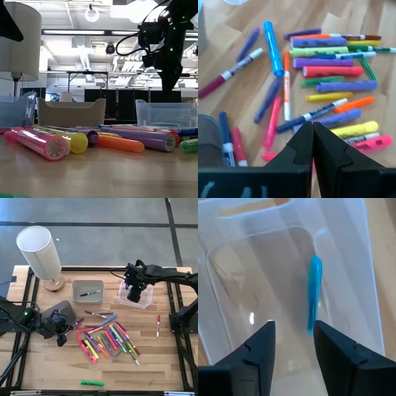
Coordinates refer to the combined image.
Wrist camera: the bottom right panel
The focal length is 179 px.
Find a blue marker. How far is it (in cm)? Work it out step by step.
Location: (313, 294)
Opposite edges: (311, 335), (316, 256)
Span in the image = √((316 - 311)² + (335 - 256)²) = 79 px
Real span ≈ 9.1 cm
Depth = focal length · real span / span in the image = 179 · 9.1 / 79 = 20.6 cm
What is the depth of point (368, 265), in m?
0.205
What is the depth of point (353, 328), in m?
0.214
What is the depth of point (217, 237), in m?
0.184
